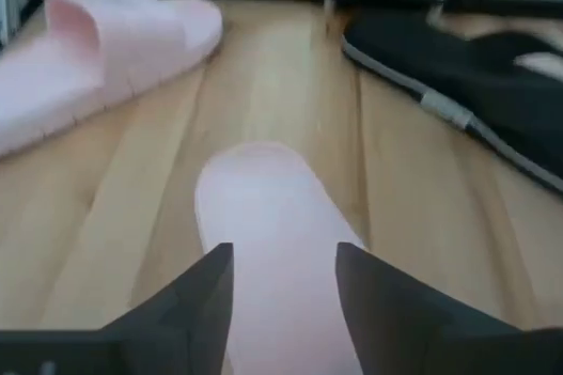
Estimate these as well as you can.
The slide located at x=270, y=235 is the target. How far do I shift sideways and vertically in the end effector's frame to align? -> 2 millimetres left, 45 millimetres down
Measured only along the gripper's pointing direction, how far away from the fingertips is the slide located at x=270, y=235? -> about 99 millimetres
